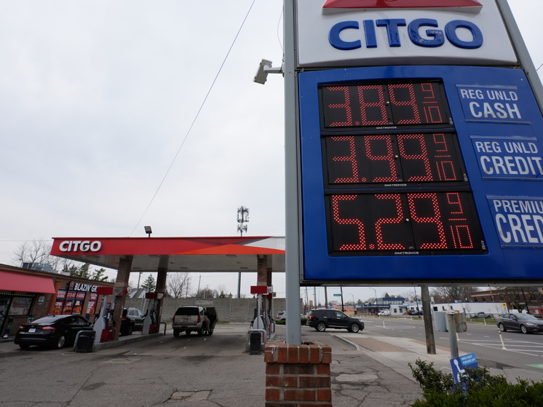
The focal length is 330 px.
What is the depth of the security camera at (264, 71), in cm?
328.3
